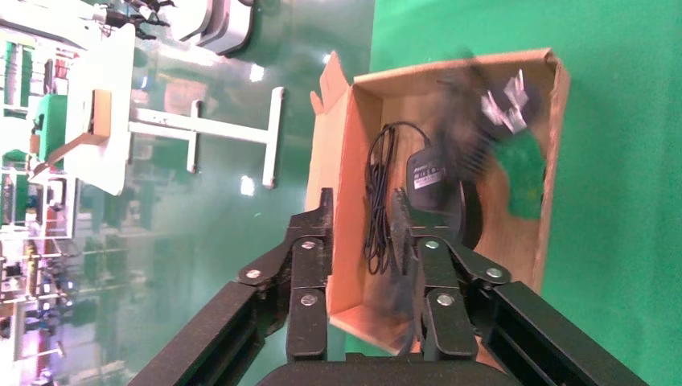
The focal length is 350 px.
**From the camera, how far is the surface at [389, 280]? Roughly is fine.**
approximately 0.4 m

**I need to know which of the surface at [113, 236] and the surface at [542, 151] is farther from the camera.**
the surface at [113, 236]

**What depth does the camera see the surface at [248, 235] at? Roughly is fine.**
approximately 1.8 m

